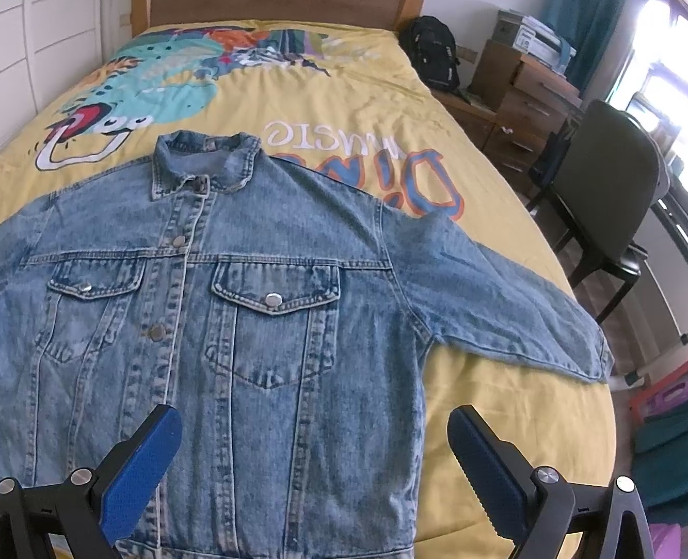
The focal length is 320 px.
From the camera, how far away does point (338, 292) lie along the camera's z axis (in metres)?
0.320

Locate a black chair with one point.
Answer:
[602,192]

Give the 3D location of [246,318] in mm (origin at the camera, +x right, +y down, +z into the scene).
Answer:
(-91, 36, 287)

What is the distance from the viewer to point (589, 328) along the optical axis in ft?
1.243

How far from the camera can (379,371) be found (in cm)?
28.1

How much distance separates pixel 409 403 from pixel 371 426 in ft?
0.133

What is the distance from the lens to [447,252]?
1.256ft

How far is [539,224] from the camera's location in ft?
4.769

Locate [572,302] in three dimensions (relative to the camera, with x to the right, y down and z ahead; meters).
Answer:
(0.359, 0.024, 0.405)

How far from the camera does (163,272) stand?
0.975 ft

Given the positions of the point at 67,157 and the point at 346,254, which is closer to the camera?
the point at 346,254

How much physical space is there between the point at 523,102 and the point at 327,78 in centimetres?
116.9

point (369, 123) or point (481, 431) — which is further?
point (369, 123)

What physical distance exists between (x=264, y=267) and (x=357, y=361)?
0.446 ft

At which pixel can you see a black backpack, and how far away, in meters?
(431, 54), 1.271 meters

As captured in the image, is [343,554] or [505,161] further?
[505,161]

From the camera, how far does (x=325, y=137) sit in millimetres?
558

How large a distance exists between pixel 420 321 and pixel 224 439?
21.4 centimetres

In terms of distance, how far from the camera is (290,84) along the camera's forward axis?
2.442 feet
